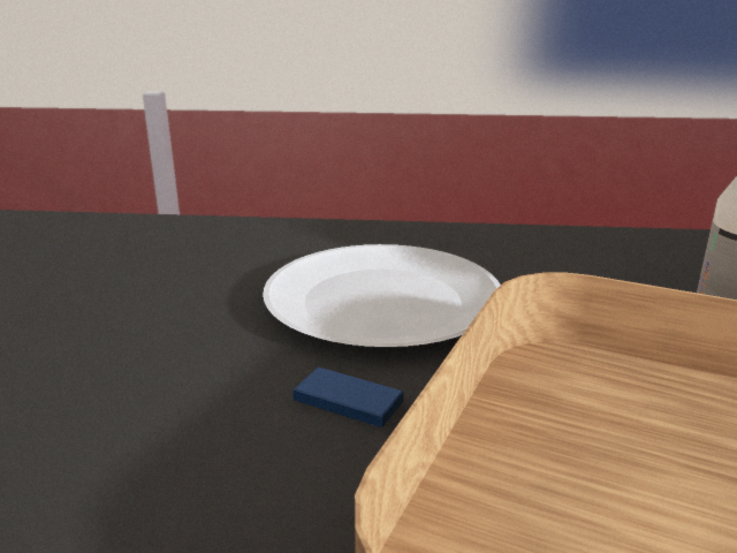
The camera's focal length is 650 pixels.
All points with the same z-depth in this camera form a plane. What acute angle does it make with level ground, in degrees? approx. 66°
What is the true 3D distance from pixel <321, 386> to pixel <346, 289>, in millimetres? approx. 137 millimetres
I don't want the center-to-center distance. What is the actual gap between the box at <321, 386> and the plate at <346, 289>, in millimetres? approx. 22 millimetres
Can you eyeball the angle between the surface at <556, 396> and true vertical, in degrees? approx. 90°
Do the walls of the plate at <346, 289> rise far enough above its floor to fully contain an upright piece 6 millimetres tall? yep
